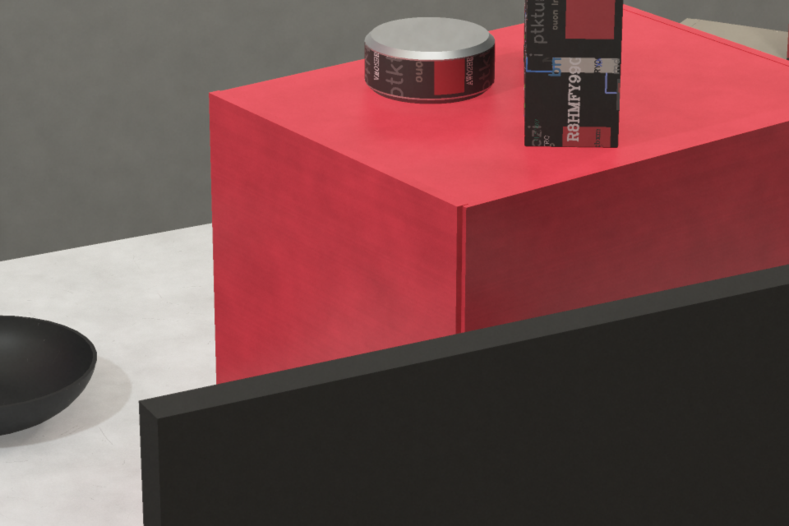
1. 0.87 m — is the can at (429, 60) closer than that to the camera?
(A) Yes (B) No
(B) No
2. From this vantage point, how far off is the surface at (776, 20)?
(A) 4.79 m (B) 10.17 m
(A) 4.79 m
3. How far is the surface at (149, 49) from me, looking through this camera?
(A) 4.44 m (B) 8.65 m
(A) 4.44 m
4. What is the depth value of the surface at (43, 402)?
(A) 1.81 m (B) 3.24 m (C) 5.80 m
(A) 1.81 m
